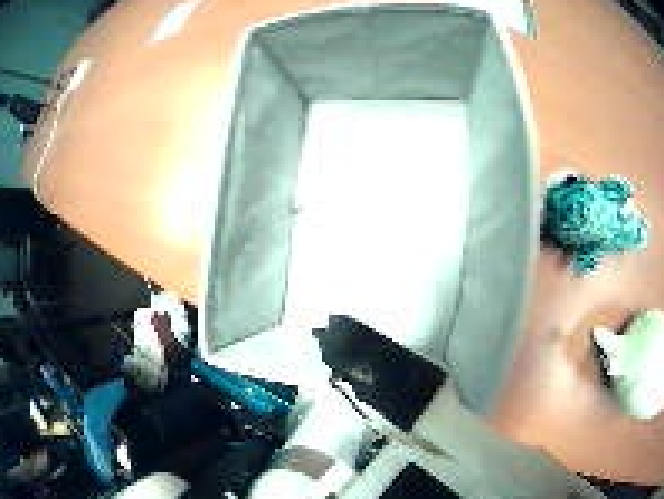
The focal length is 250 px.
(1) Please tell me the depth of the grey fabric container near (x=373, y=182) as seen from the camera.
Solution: 32.0 centimetres
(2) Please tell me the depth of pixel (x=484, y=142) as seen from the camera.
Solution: 23.0 centimetres
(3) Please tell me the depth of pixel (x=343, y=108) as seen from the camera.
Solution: 33.8 centimetres
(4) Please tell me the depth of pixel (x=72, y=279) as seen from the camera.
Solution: 200.3 centimetres
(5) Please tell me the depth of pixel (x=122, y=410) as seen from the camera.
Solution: 35.5 centimetres
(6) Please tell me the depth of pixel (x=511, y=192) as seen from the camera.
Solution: 16.7 centimetres
